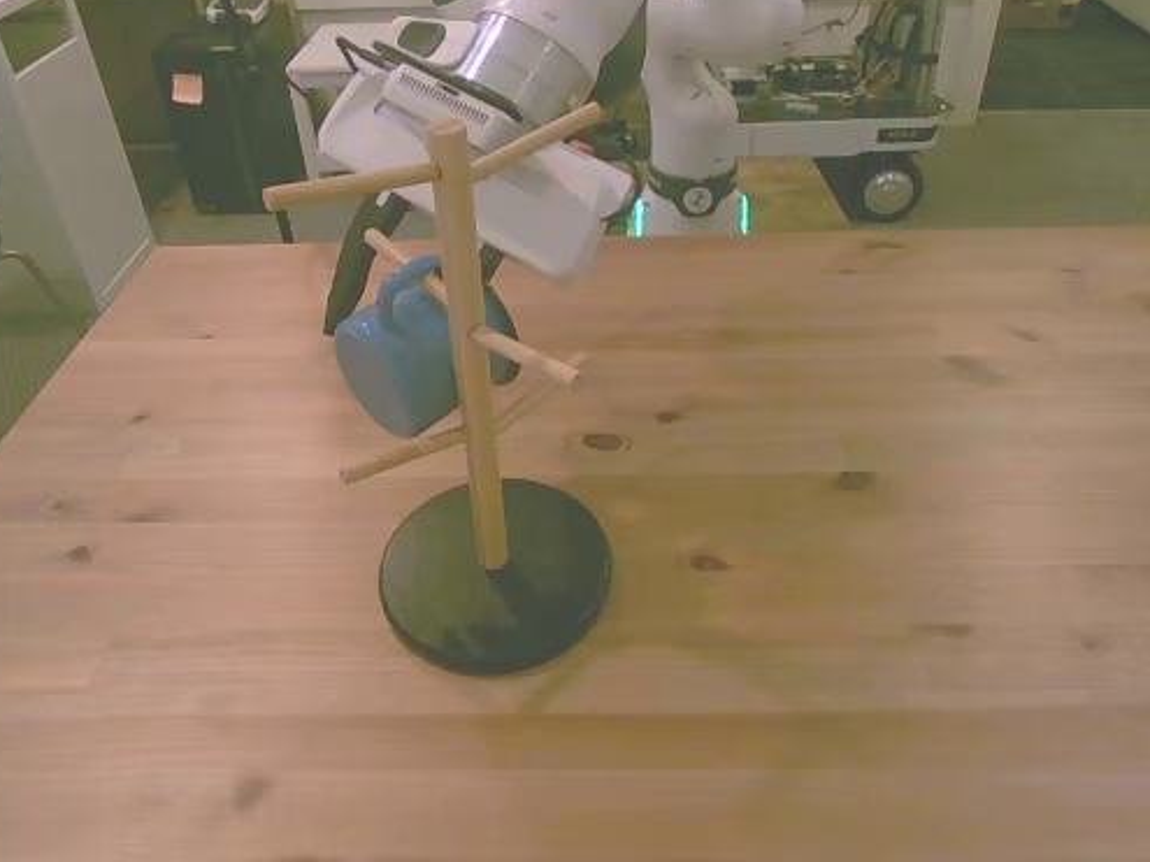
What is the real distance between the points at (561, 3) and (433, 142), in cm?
11.7
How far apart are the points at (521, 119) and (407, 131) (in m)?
0.076
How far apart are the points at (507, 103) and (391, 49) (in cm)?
9.2
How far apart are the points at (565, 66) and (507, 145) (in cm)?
6.0
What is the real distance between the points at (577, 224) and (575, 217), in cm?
0.5
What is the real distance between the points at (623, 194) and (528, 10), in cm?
12.6
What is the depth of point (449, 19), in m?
0.650
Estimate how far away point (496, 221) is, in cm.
56.2
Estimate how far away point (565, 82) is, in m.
0.567
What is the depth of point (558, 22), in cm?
56.0
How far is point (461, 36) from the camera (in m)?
0.570
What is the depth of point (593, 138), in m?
0.572
